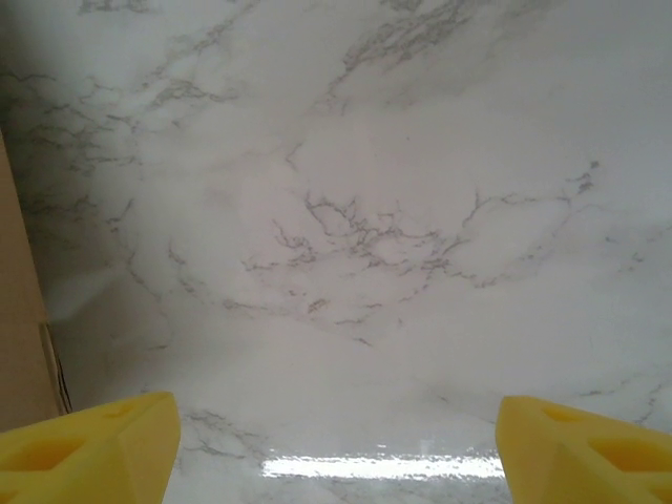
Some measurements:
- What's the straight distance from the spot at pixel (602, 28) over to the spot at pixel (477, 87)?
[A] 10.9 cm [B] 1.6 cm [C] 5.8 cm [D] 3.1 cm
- [C]
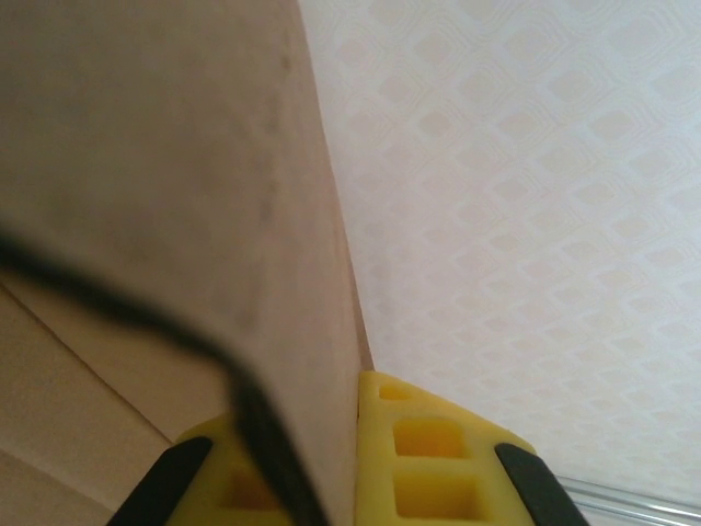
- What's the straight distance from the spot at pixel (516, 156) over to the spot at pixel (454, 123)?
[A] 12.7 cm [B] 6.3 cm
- [B]
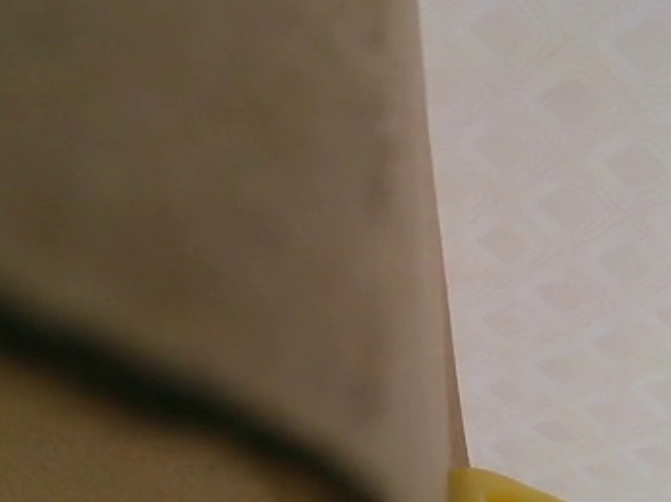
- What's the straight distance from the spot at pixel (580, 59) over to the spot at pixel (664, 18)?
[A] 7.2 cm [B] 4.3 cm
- [B]
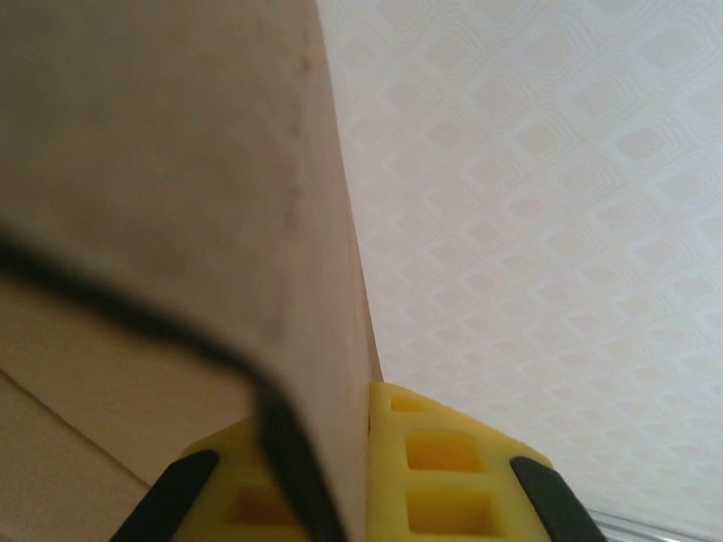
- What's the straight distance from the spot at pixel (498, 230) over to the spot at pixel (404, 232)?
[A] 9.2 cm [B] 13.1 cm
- [A]
